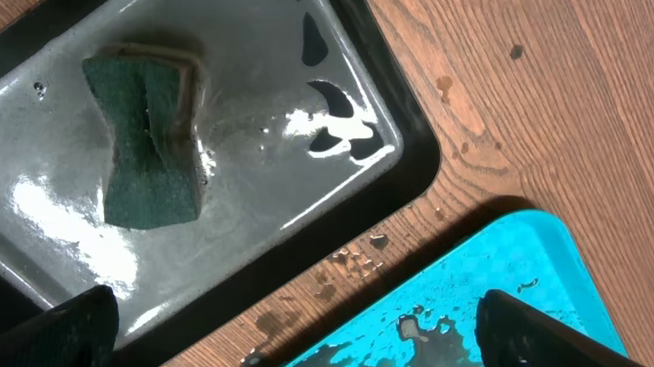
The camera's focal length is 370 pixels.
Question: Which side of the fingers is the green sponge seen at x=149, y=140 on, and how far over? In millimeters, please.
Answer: 75 to the left

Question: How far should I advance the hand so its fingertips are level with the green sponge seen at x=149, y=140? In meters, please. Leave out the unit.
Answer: 0.107

